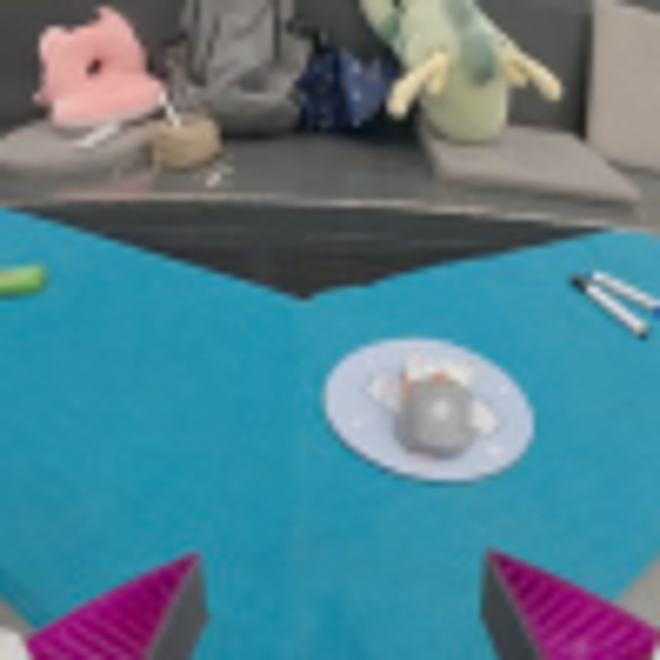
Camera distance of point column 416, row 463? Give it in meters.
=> 0.483
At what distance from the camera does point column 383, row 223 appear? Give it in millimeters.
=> 1018
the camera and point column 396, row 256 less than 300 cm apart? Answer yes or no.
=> Yes.
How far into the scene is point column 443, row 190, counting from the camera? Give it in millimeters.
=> 1094
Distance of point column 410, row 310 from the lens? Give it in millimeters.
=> 702
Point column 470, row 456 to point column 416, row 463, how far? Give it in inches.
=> 1.9
